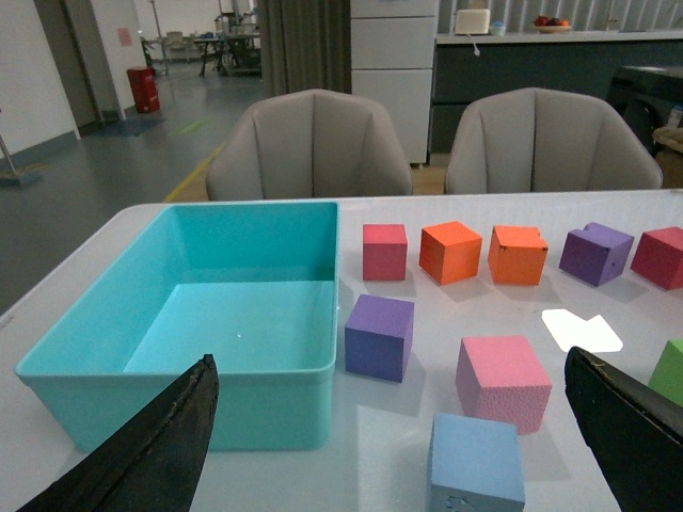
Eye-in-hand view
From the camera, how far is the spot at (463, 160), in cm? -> 98.4
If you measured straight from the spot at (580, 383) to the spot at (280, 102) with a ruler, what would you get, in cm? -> 106.5
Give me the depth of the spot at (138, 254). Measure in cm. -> 49.6
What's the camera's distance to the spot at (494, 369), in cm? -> 35.4
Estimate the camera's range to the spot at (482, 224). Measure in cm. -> 75.4
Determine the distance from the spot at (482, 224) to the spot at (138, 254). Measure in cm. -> 55.6
